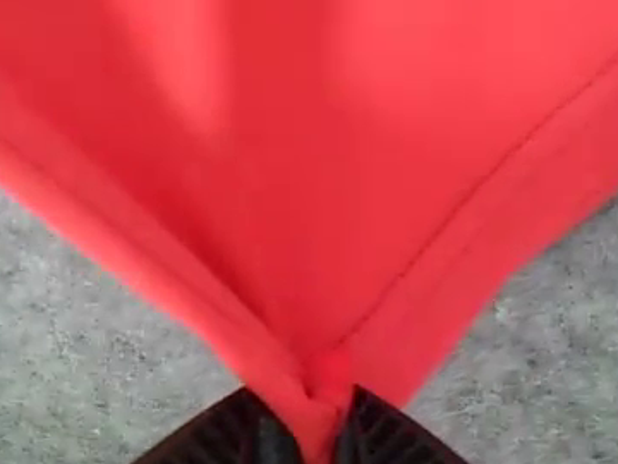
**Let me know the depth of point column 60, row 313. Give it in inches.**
about 8.1 inches

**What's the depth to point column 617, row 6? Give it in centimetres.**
about 12.9 centimetres

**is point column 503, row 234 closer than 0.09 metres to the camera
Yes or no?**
no

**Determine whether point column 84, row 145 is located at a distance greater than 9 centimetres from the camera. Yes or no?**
yes

